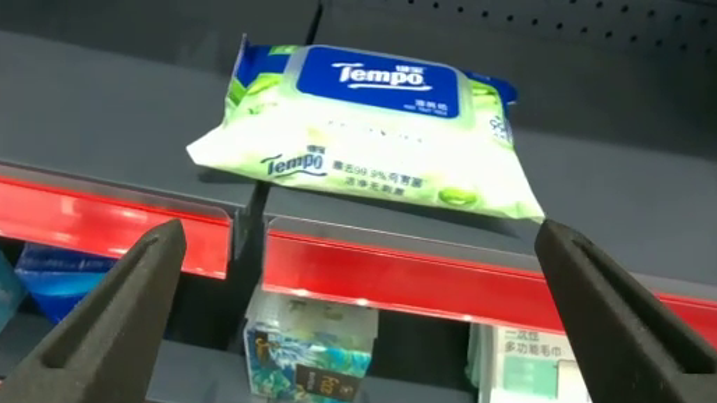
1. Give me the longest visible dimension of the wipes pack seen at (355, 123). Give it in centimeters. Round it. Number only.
18
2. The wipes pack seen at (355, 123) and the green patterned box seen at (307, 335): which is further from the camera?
green patterned box
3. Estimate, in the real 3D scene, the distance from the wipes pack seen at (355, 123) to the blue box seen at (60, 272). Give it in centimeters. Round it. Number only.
47
